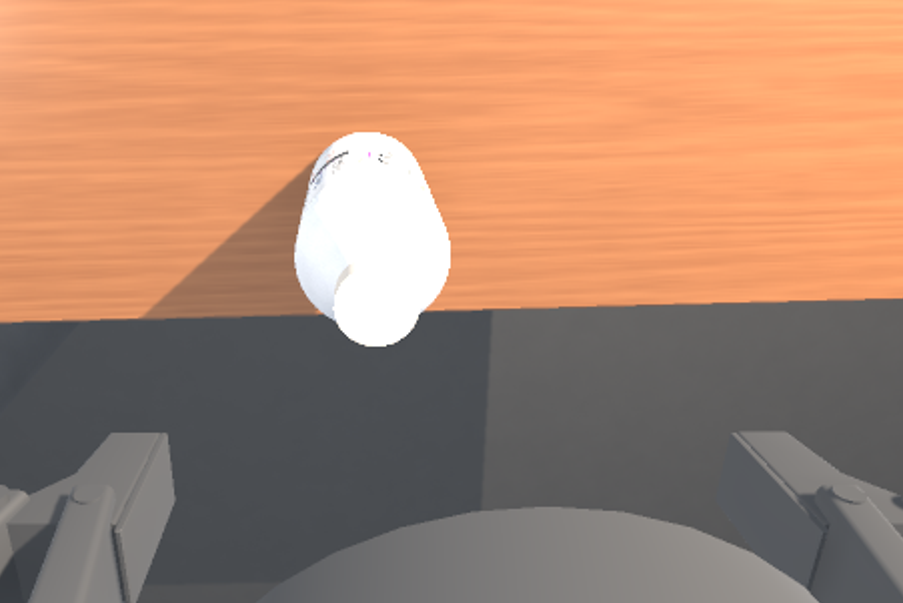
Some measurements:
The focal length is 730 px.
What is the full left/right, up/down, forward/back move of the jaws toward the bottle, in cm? 1.2 cm left, 0.6 cm up and 14.3 cm forward.
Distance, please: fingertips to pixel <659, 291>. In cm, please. The fingertips are 34.8 cm from pixel <659, 291>.
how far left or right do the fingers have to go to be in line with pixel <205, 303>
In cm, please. I'd say 10.9 cm left.
